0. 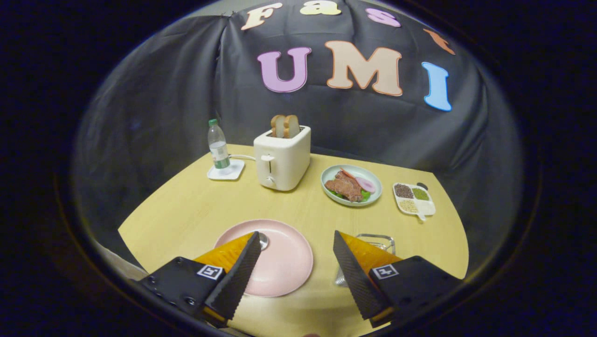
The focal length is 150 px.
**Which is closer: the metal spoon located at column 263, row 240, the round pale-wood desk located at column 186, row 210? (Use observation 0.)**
The metal spoon.

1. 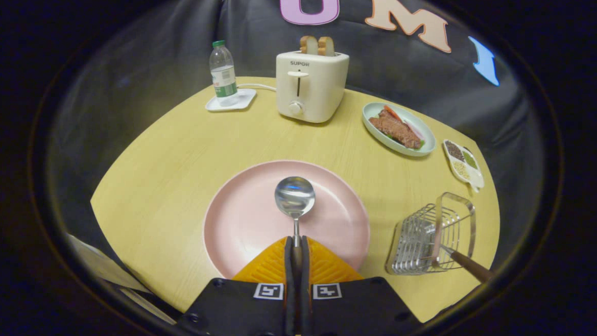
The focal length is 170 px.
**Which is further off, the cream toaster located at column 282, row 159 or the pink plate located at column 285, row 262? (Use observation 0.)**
The cream toaster.

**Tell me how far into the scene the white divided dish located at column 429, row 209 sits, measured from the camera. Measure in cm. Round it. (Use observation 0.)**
35 cm.

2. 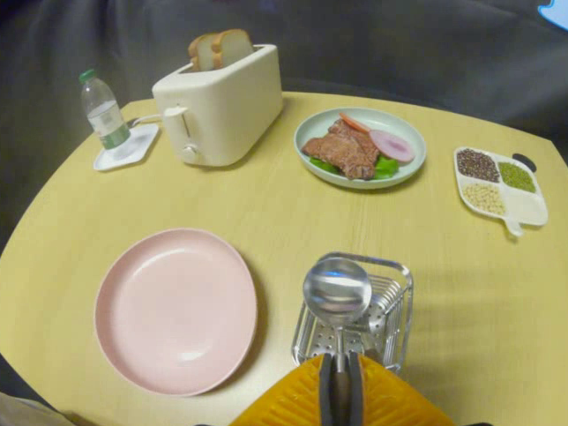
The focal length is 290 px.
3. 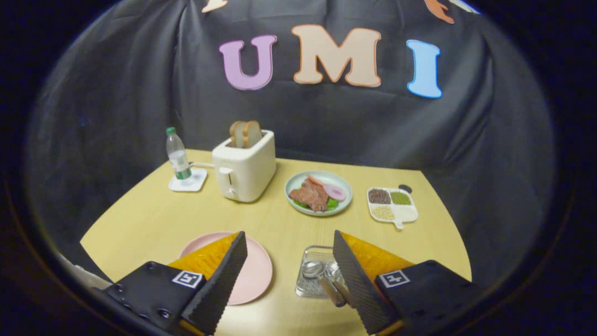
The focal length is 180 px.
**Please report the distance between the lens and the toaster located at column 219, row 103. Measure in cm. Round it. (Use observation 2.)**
36 cm.

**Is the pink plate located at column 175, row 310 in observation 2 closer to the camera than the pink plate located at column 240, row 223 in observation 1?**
No.

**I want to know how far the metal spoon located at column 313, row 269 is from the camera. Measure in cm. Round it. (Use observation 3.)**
28 cm.

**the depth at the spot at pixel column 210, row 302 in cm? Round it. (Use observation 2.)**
30 cm.

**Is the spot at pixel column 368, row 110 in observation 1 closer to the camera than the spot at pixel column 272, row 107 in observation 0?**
Yes.

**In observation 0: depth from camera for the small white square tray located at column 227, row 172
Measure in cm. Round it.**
53 cm.

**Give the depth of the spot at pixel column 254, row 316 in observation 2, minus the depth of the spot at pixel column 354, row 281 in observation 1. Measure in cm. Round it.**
20 cm.

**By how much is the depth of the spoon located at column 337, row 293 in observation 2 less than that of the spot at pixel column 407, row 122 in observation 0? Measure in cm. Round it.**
37 cm.

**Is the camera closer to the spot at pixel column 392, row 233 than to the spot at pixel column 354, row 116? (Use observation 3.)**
Yes.

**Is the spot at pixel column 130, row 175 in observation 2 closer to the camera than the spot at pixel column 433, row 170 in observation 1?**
No.

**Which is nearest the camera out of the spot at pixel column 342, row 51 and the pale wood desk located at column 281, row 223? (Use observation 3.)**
The pale wood desk located at column 281, row 223.

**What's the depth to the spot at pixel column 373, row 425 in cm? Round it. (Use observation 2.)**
7 cm.

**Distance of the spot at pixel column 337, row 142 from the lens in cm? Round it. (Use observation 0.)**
74 cm.

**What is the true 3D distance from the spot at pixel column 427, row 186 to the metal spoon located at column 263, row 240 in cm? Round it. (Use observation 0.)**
65 cm.

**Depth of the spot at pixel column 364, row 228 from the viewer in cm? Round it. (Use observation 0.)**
34 cm.

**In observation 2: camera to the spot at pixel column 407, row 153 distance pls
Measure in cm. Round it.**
41 cm.

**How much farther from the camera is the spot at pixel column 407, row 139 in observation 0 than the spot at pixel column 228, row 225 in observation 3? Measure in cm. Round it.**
16 cm.

